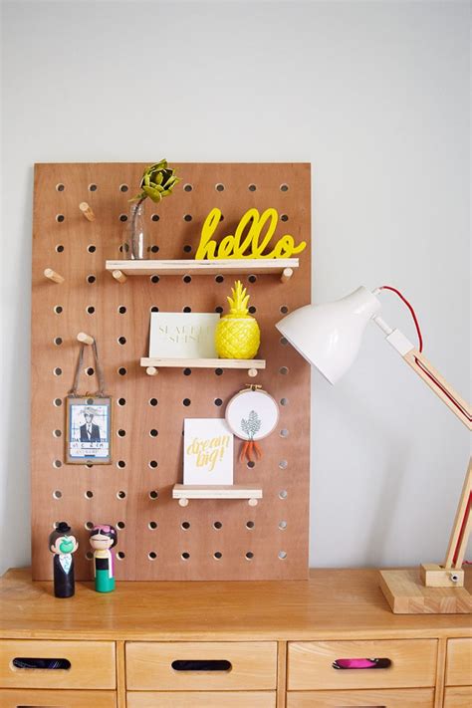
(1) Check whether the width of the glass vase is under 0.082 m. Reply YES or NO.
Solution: YES
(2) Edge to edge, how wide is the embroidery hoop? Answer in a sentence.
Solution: To fit around the embroidery hoop, the fingers should spread 0.10 m.
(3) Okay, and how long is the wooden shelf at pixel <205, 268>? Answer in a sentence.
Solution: Judging from the image, the wooden shelf at pixel <205, 268> is about 0.35 m long.
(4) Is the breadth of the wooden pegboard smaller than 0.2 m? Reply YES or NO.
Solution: NO
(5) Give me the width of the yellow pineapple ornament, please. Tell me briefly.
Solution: In reality, the yellow pineapple ornament is 0.08 m wide.
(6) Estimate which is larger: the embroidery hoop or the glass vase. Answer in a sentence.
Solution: Comparing the embroidery hoop and the glass vase, the one that measures more along its longest axis is the embroidery hoop.
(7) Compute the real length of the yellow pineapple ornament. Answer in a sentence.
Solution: The length of the yellow pineapple ornament is about 0.14 m.
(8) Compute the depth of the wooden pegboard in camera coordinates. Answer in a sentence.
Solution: The z-distance from the camera to the wooden pegboard is 1.62 m.
